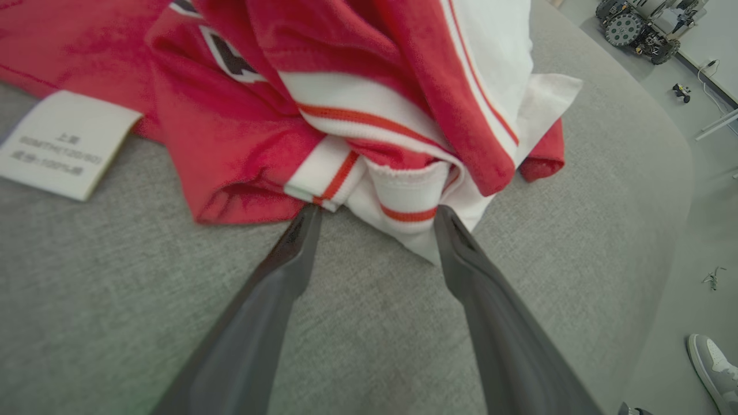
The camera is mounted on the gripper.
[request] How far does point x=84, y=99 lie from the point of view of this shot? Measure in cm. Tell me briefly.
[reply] From the viewpoint of this photo, point x=84, y=99 is 8.5 centimetres away.
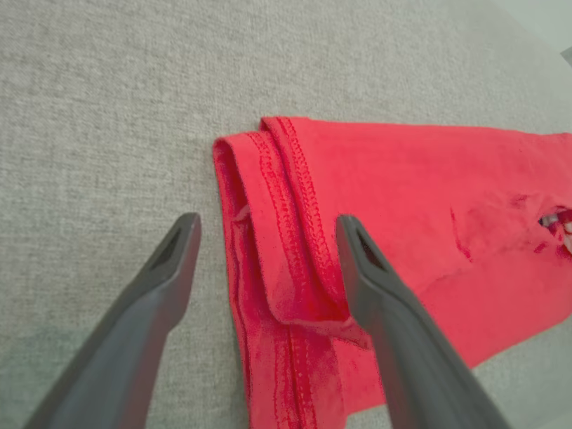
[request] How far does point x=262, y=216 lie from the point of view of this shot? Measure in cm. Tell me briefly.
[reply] From the viewpoint of this photo, point x=262, y=216 is 13.1 centimetres away.
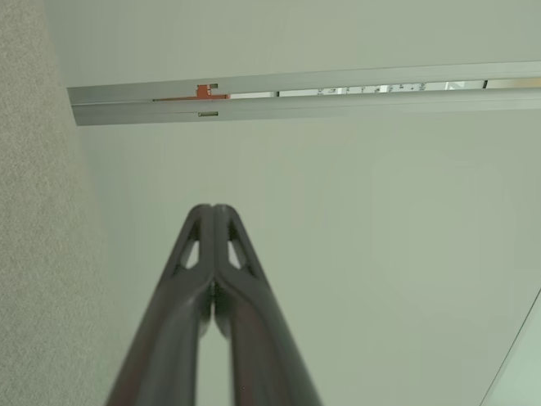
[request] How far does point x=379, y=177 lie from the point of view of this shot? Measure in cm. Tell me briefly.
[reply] From the viewpoint of this photo, point x=379, y=177 is 80.2 centimetres away.
